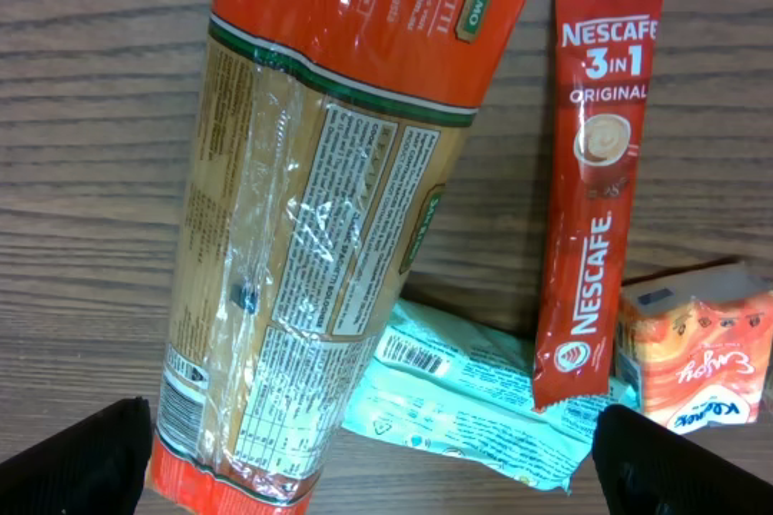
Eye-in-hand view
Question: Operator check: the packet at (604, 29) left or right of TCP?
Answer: The packet at (604, 29)? right.

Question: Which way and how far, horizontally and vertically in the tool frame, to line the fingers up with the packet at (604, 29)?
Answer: Move 68 millimetres to the right and 76 millimetres up.

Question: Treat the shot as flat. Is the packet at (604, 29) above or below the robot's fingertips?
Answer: In the shot, the packet at (604, 29) is above the robot's fingertips.

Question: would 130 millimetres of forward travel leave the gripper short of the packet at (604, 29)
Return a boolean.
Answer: false

